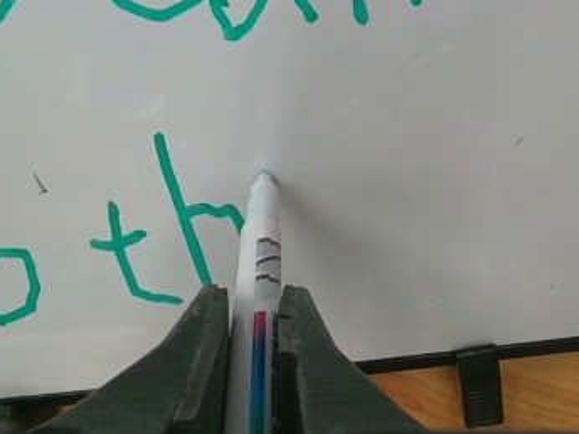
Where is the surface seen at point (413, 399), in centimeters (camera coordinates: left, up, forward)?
(-4.4, -6.5, 25.7)

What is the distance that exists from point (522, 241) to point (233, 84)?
94mm

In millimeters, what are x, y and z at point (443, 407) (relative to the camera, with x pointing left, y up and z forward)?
(-54, -67, 254)

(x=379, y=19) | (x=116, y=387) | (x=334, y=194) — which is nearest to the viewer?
(x=116, y=387)

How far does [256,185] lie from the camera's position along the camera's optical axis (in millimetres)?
197

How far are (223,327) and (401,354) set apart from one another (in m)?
0.12

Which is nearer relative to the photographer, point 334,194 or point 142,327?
point 334,194

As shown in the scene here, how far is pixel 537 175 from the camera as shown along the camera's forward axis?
0.650 ft

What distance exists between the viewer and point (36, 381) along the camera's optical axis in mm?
246

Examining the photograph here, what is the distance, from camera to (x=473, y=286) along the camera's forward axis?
218 millimetres

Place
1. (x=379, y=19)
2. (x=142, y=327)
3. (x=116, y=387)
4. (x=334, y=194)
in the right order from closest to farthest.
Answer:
(x=116, y=387) → (x=379, y=19) → (x=334, y=194) → (x=142, y=327)

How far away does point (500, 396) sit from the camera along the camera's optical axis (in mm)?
231

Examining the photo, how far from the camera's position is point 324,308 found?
0.23 meters

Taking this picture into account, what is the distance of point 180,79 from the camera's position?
0.623 feet

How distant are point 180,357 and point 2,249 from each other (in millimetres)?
138

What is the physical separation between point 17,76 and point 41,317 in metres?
0.08

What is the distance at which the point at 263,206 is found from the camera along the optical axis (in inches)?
7.24

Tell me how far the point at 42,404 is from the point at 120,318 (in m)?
0.05

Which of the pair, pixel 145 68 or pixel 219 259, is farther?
pixel 219 259

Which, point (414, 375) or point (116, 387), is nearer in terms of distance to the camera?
point (116, 387)

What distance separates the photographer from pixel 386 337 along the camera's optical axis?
0.752 ft

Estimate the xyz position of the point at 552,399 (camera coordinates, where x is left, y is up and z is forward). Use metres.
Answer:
(-0.092, -0.064, 0.252)

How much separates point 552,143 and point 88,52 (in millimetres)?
125
